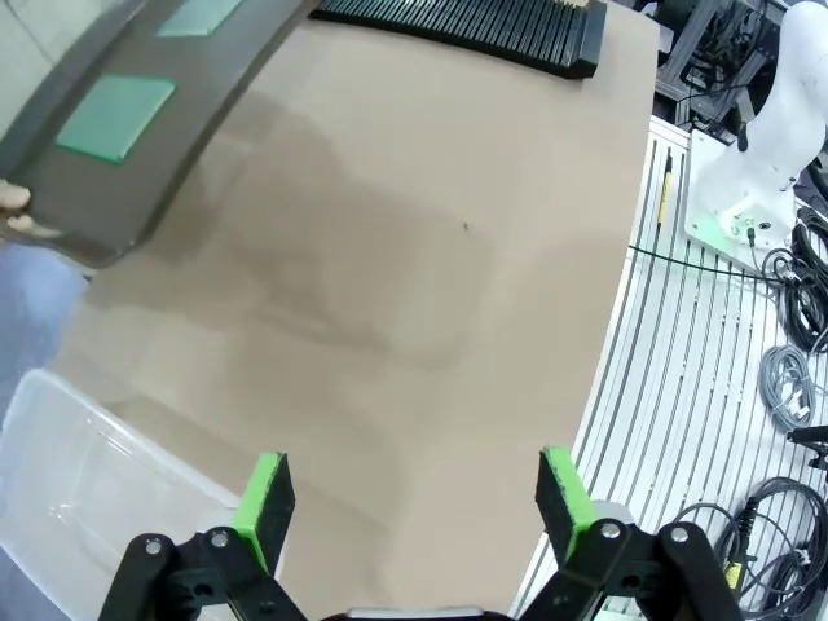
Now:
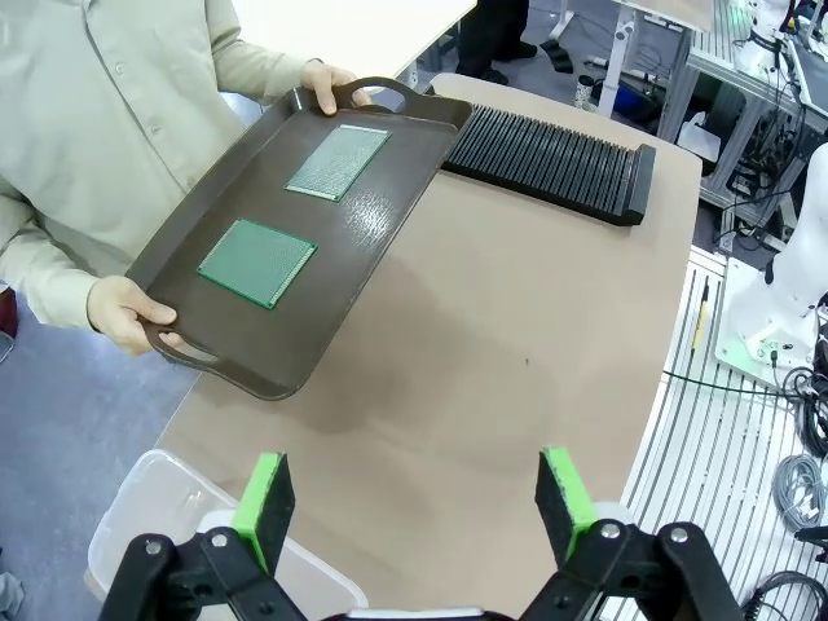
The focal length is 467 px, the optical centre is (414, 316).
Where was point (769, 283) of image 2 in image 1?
[743, 152]
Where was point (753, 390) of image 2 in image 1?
[729, 271]
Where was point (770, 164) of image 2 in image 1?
[726, 61]
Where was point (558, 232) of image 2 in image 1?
[496, 85]
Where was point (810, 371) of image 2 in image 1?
[790, 255]
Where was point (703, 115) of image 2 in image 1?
[654, 6]
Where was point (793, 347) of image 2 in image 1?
[771, 226]
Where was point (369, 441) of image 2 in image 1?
[277, 334]
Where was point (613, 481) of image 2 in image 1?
[581, 368]
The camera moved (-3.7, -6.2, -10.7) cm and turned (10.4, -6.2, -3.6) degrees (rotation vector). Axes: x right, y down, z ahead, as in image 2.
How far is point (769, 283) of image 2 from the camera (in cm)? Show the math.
Same point in image 1: (743, 152)
Lens distortion: too large to triangulate
Estimated depth ~ 64.0 cm
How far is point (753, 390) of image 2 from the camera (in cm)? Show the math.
Same point in image 1: (729, 271)
Lens distortion: too large to triangulate
Estimated depth ~ 69.5 cm
